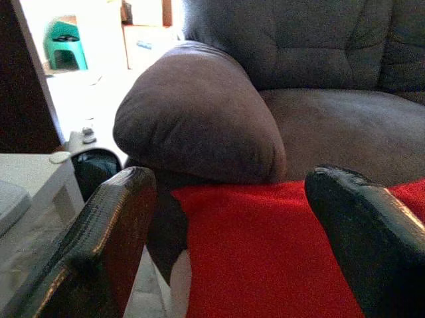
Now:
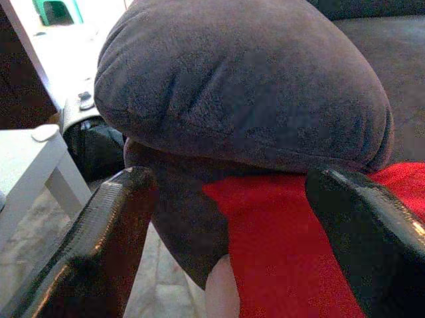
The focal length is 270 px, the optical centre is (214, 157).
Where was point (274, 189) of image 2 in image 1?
[212, 191]
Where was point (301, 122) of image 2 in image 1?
[222, 152]
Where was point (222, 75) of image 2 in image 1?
[181, 126]
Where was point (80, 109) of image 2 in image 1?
[83, 143]
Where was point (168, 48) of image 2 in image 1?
[155, 111]
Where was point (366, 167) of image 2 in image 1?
[265, 180]
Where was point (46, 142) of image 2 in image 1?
[60, 164]
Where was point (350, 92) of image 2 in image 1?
[248, 137]
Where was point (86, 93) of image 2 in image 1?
[90, 129]
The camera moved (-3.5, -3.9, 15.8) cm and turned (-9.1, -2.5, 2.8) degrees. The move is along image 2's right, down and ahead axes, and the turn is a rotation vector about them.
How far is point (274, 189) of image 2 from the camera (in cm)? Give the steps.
Same point in image 1: (212, 191)
Lens distortion: small
Corrected for the turn = (212, 191) rotated by (9.1, 2.5, -2.8) degrees = (224, 148)
Parallax in x = 224 - 274 = -50 px
Pixels from centre = 224 - 214 = 10 px
Depth = (focal length * move right - pixels from centre * move ahead) / parallax = (270 * (-3.5) - 10 * 15.8) / (-50) = (-945 - 158) / (-50) = -1103 / (-50) = 22.1 cm
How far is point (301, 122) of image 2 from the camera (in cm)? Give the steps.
Same point in image 1: (222, 152)
Lens distortion: small
Corrected for the turn = (222, 152) rotated by (9.1, 2.5, -2.8) degrees = (233, 108)
Parallax in x = 233 - 301 = -68 px
Pixels from centre = 233 - 214 = 19 px
Depth = (focal length * move right - pixels from centre * move ahead) / parallax = (270 * (-3.5) - 19 * 15.8) / (-68) = (-945 - 300.2) / (-68) = -1245.2 / (-68) = 18.3 cm
